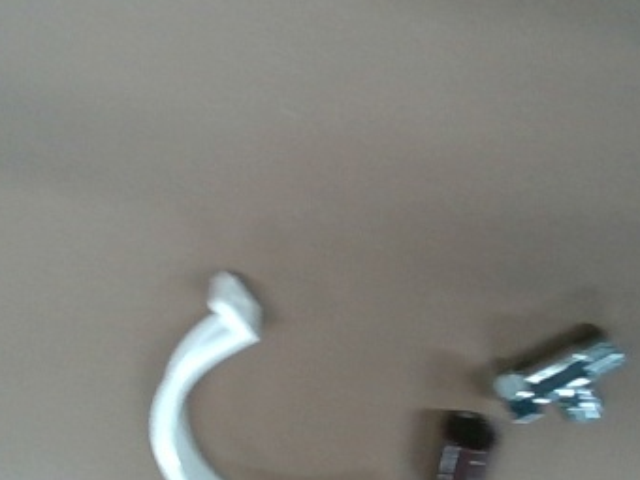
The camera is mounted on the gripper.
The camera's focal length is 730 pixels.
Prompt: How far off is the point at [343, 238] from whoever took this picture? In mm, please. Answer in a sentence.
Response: In this image, the depth of the point at [343, 238] is roughly 336mm.

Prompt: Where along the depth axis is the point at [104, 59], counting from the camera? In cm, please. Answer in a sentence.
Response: Relative to the camera, the point at [104, 59] sits at a depth of 30.9cm.

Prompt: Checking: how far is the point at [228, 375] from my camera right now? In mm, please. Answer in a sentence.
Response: From where the picture was taken, the point at [228, 375] is about 376mm away.

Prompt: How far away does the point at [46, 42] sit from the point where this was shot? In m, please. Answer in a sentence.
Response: The estimated depth of the point at [46, 42] from the camera is 0.308m.

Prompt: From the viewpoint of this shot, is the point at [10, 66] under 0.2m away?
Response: No.

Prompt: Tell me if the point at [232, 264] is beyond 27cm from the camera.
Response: Yes.

